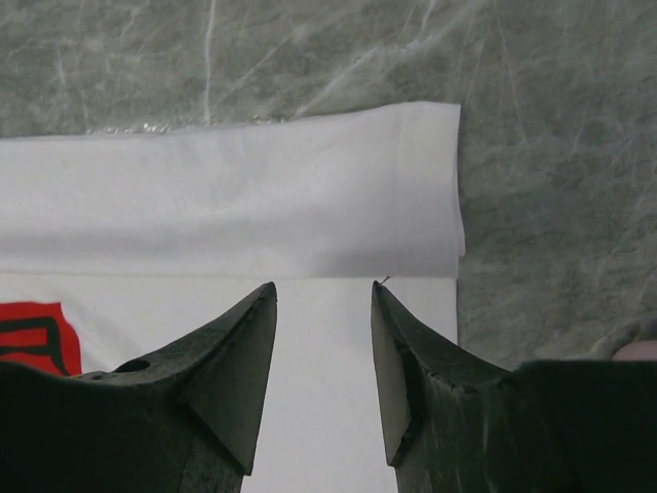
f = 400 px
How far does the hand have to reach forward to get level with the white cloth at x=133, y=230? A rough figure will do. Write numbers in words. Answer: Six centimetres
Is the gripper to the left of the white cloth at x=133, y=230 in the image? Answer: No
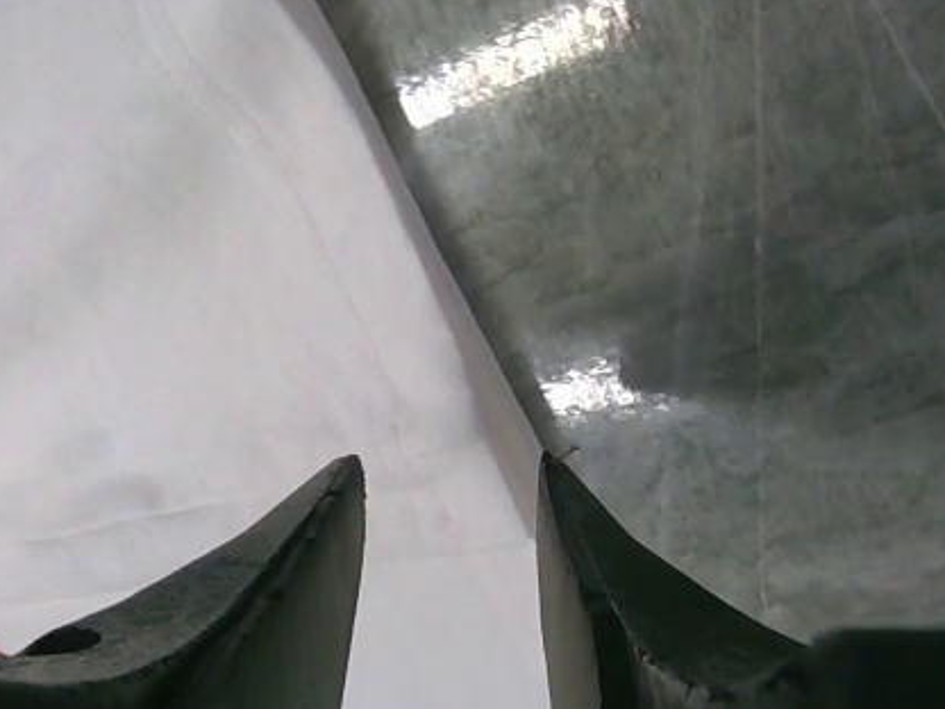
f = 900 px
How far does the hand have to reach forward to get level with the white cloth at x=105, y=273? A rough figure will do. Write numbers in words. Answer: Six centimetres
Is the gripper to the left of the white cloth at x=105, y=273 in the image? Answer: No
